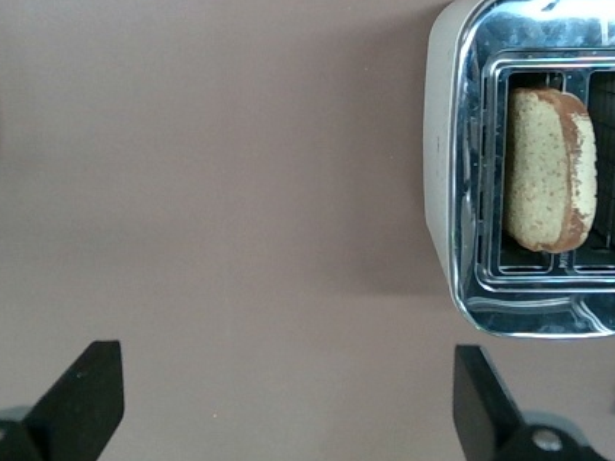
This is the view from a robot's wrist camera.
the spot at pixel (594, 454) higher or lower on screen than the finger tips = Lower.
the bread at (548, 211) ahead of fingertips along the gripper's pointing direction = 18.4 cm.
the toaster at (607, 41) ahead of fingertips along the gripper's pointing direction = 19.8 cm.
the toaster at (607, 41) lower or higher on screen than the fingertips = Higher.
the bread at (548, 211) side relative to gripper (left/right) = Right.
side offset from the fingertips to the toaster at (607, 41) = 18.5 cm right.
